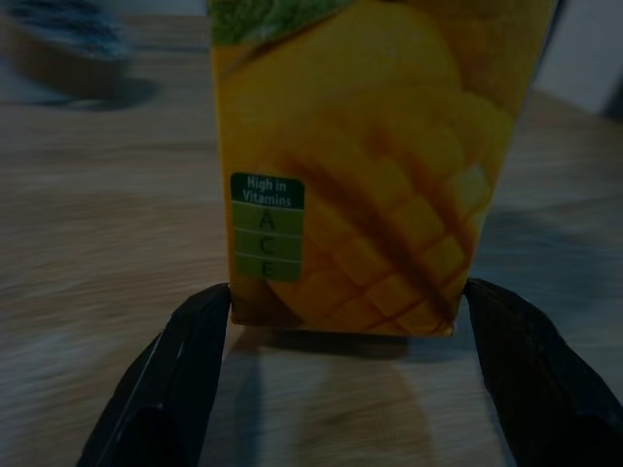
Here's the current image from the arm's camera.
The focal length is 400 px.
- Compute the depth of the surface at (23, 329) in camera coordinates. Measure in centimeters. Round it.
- Close to 11 cm.
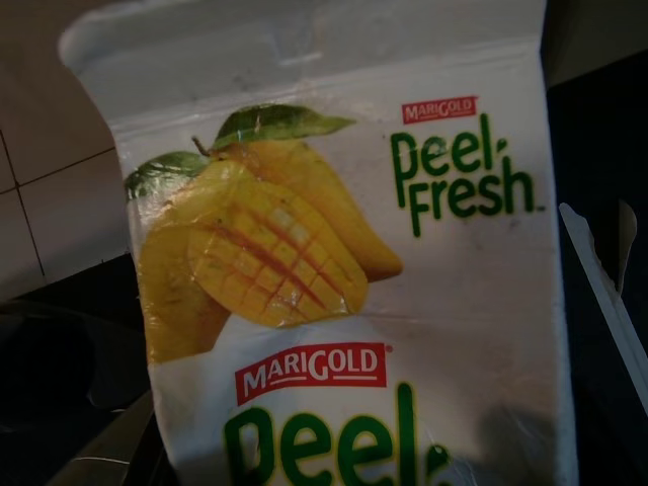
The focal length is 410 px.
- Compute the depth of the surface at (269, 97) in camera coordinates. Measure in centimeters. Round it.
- Close to 6 cm.
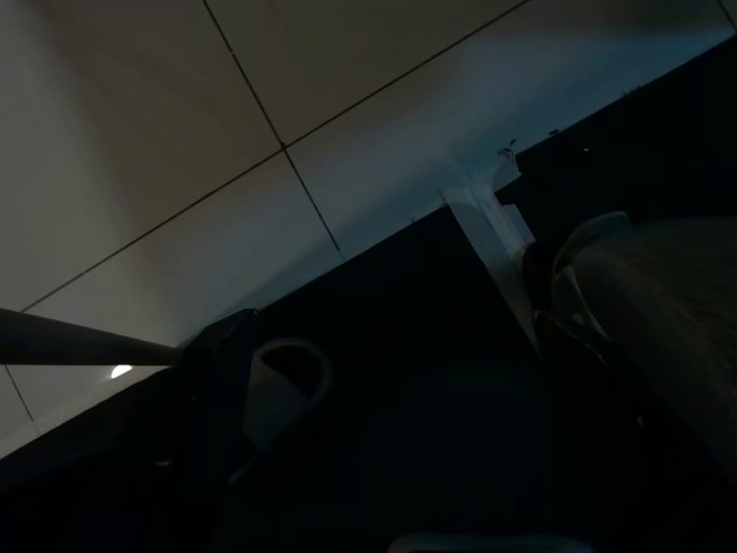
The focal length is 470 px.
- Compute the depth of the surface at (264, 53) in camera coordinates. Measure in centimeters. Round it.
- Close to 65 cm.
